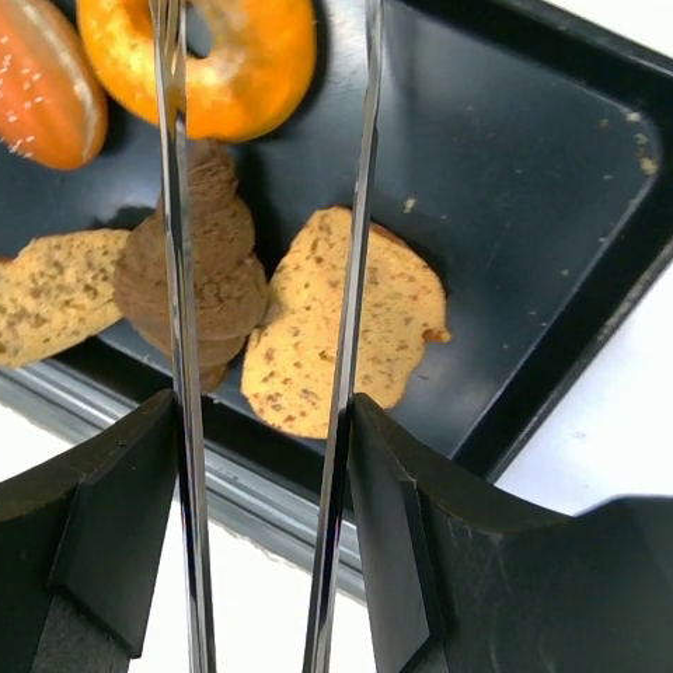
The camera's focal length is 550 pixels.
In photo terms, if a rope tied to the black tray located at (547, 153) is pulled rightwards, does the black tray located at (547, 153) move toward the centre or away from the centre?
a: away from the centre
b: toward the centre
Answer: a: away from the centre
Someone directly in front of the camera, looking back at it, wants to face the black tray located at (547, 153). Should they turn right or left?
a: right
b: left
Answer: b: left
